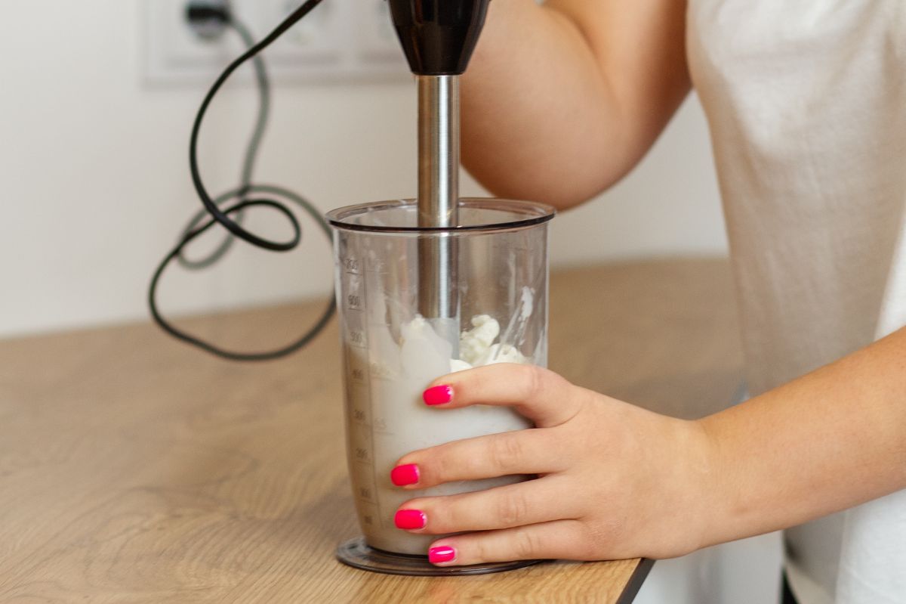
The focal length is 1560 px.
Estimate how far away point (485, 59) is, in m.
0.913
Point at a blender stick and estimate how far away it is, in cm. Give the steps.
Location: (439, 203)
Opposite edges: (436, 75), (453, 355)
Span in pixels = √((453 - 436)² + (355 - 75)²) = 281 px
Actual span ≈ 13.1 cm
Depth = focal length · actual span / span in pixels = 1560 · 13.1 / 281 = 72.7 cm
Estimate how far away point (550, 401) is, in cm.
72.0
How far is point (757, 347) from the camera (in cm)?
99.1
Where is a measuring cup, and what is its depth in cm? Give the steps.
Location: (425, 351)
Opposite edges: (373, 568), (466, 199)
Span in pixels = √((466 - 373)² + (568 - 199)²) = 381 px
Actual span ≈ 18.1 cm
Depth = focal length · actual span / span in pixels = 1560 · 18.1 / 381 = 74.1 cm
